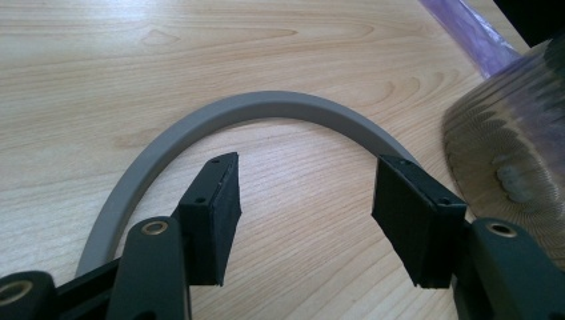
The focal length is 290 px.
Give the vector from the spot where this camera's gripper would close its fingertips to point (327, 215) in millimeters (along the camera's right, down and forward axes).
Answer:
(15, 23, 48)

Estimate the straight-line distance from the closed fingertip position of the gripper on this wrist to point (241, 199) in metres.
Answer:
0.044

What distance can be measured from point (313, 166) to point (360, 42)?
0.471 feet

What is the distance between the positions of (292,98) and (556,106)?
164mm

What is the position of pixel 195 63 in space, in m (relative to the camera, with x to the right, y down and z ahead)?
(-0.050, -0.055, 0.165)

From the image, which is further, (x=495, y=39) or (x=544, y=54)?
(x=495, y=39)

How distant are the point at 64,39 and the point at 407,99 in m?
0.239

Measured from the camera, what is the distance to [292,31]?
217 mm

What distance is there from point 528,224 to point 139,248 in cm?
24.1

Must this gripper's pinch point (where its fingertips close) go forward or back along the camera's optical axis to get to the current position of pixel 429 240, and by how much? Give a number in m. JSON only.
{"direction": "back", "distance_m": 0.041}

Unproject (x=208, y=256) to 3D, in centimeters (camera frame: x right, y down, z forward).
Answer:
(-1.8, 2.4, 7.2)

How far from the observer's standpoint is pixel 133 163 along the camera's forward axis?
12.3 cm

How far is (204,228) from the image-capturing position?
7.0cm

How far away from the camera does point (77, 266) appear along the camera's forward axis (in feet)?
0.328

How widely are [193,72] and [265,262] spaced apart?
0.109 m

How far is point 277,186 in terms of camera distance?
0.511 feet

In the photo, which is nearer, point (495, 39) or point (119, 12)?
point (119, 12)

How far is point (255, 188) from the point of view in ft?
0.490

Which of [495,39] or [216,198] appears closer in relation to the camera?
[216,198]

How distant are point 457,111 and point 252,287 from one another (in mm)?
224

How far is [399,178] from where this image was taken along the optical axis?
0.288ft

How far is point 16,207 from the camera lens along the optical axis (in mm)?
104

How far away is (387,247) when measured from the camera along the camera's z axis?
0.171m

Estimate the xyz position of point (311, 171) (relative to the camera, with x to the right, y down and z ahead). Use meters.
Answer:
(0.017, 0.007, 0.170)

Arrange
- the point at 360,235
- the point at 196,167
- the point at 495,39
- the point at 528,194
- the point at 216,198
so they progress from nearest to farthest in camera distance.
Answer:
the point at 216,198 < the point at 196,167 < the point at 360,235 < the point at 528,194 < the point at 495,39

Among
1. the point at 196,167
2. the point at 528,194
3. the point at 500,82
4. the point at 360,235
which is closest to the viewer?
the point at 196,167

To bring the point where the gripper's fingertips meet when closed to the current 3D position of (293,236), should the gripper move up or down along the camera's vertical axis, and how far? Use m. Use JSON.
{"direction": "down", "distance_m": 0.031}
